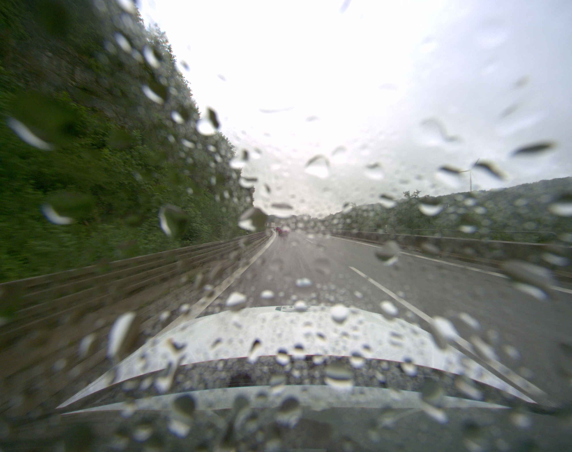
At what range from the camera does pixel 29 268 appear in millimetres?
3421

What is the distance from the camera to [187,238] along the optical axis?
9054 mm

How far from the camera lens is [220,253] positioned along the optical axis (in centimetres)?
968

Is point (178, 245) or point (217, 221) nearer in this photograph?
point (178, 245)

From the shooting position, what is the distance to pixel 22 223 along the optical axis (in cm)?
371

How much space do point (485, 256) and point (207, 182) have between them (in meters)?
23.5

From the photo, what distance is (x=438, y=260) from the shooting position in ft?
30.1

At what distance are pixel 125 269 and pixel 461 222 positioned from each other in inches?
1253

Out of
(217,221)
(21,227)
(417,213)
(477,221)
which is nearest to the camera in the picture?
(21,227)

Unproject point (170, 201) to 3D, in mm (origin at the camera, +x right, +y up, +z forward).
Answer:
(-4708, 900, 8419)

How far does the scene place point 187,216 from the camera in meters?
9.39

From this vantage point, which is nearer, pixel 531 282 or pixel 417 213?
pixel 531 282

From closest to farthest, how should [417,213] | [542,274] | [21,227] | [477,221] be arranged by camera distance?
[21,227]
[542,274]
[477,221]
[417,213]

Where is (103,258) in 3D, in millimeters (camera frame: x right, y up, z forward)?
(-3818, -682, 4374)

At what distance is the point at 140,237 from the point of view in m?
6.37

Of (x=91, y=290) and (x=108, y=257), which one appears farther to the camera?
(x=108, y=257)

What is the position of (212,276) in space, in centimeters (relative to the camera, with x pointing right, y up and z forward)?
(-234, -155, 648)

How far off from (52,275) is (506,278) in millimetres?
10068

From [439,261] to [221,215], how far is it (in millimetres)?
14406

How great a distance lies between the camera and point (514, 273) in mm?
6407

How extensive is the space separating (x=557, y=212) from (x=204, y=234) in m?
18.5

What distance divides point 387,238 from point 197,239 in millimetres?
14226

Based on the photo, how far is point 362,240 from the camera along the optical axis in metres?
20.5
